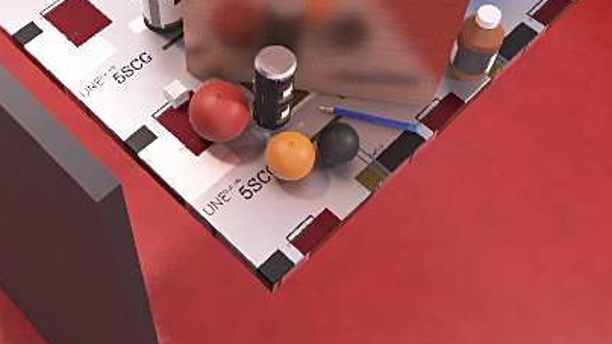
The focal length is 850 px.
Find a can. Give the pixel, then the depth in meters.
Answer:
[273, 87], 1.088 meters

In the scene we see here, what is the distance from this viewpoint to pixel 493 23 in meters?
1.157

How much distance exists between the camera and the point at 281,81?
107.8 centimetres

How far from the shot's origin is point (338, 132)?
1.128 m

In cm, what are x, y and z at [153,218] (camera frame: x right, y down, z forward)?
(-36.8, 11.4, 204.1)

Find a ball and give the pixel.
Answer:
(338, 143)

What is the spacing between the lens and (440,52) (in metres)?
1.112

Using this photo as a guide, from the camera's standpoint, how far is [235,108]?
44.06 inches

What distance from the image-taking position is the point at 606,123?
226.8 cm

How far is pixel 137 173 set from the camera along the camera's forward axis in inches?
82.46

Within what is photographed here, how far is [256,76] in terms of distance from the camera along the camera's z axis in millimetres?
1091

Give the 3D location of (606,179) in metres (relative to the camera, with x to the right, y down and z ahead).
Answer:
(0.719, 0.014, 2.191)
